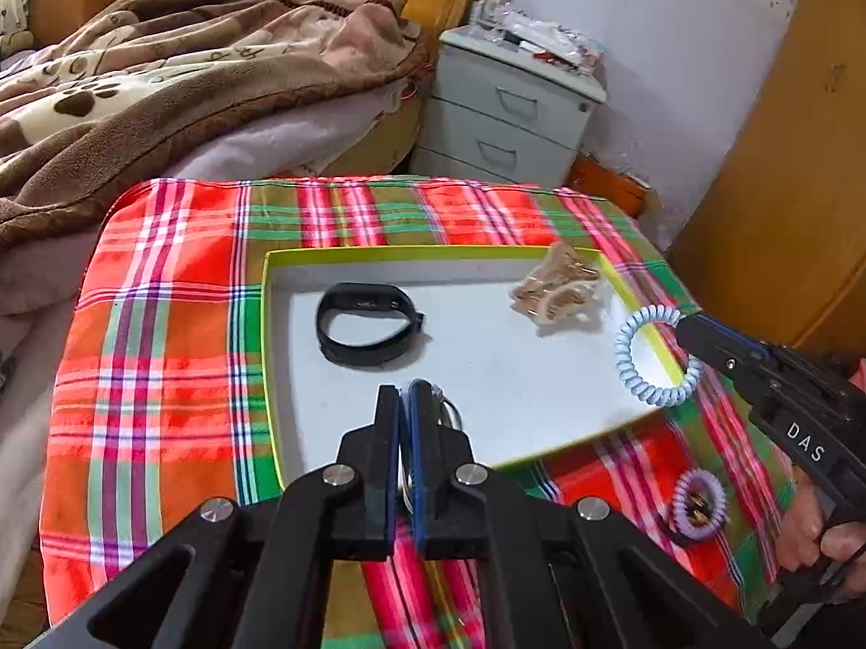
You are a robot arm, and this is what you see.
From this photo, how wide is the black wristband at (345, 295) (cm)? 6.6
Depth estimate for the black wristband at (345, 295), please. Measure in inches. 9.6
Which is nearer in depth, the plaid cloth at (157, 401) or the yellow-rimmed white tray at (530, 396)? plaid cloth
